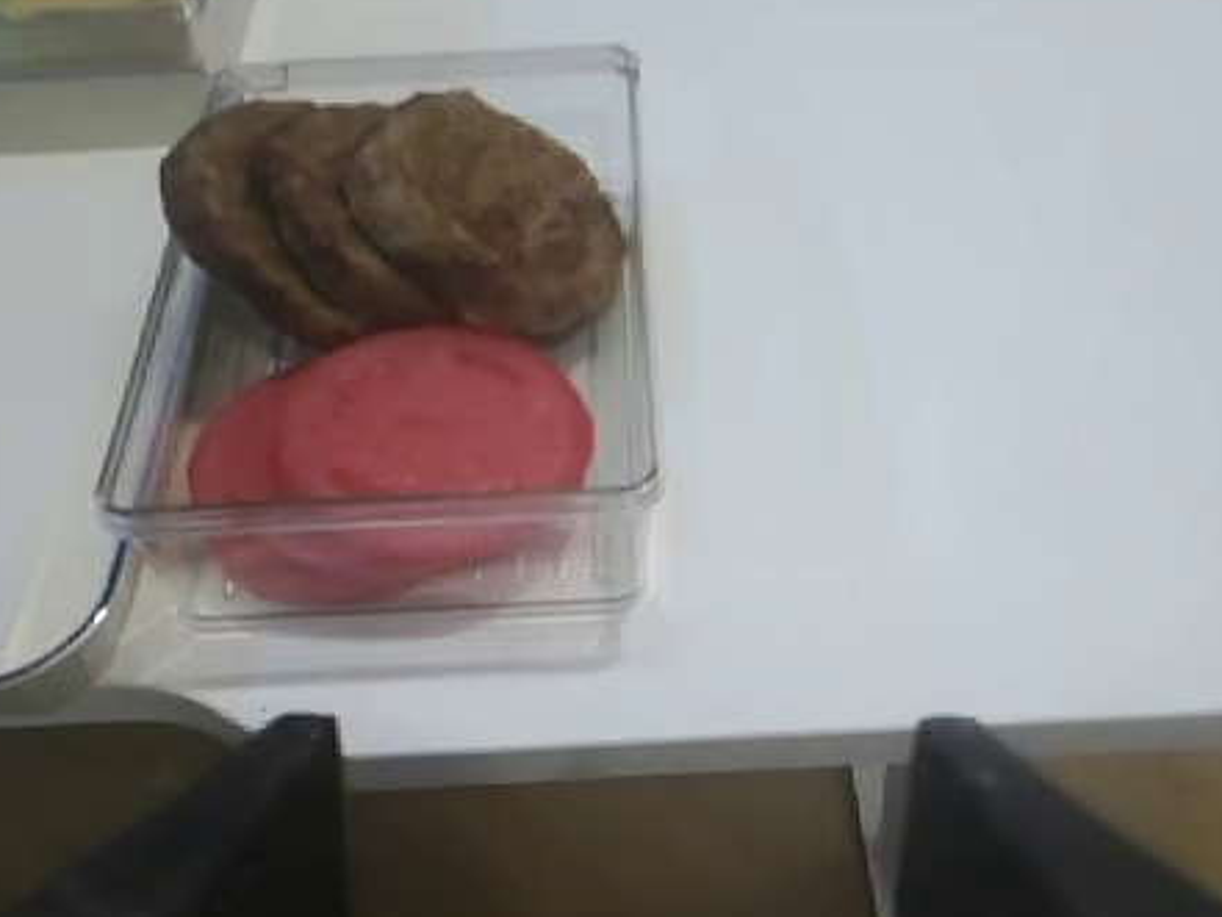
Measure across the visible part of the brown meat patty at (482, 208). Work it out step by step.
Actual span ≈ 8.1 cm
Edges: (374, 131), (608, 298)
Apparent span = √((608 - 374)² + (298 - 131)²) = 287 px
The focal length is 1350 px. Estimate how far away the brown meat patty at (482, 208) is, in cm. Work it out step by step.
Distance from the camera = focal length · actual span / apparent span = 1350 · 8.1 / 287 = 38.1 cm
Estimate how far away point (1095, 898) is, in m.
0.085
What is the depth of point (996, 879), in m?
0.098
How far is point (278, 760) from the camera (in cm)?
10.5
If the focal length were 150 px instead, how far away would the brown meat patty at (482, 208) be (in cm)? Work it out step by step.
Distance from the camera = focal length · actual span / apparent span = 150 · 8.1 / 287 = 4.2 cm
